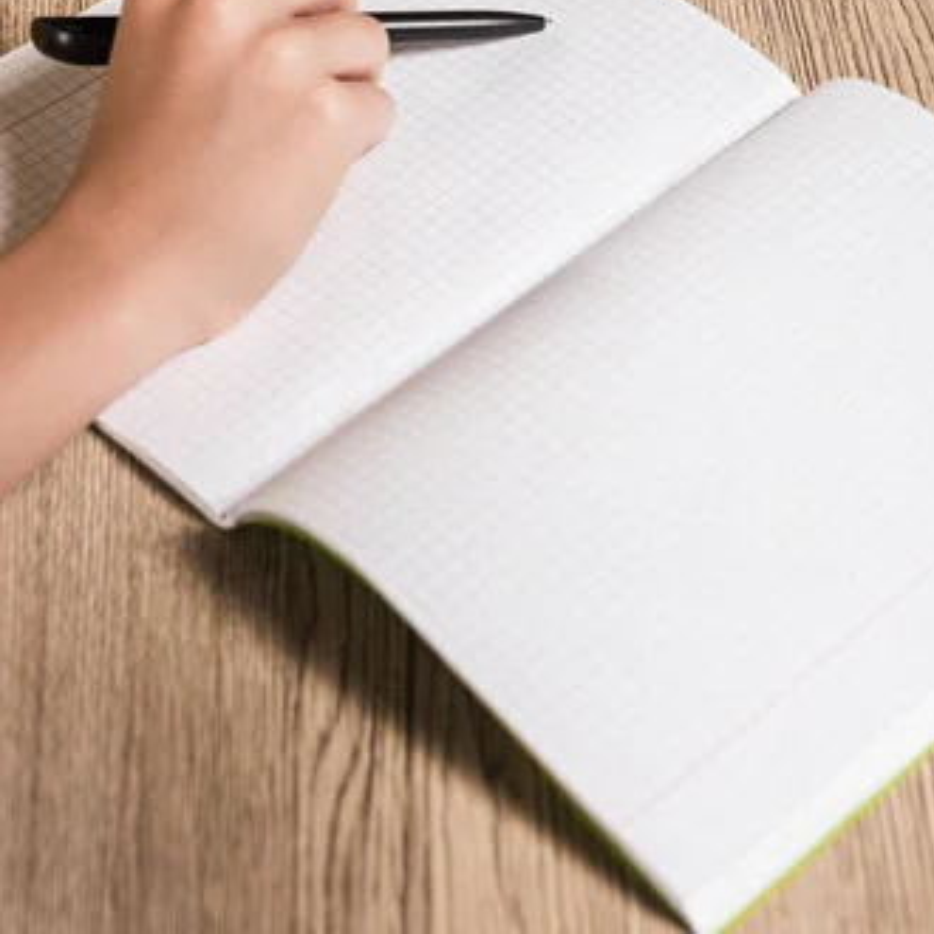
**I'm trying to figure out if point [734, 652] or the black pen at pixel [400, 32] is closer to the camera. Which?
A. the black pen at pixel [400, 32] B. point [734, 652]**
B.

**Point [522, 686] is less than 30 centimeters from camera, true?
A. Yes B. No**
B.

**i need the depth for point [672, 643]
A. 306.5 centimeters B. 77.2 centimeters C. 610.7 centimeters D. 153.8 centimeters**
B.

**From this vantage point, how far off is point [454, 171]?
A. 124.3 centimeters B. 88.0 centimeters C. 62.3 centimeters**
B.

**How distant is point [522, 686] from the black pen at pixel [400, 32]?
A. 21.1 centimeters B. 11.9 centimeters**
A.

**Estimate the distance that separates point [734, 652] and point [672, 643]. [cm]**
1.5 centimeters.

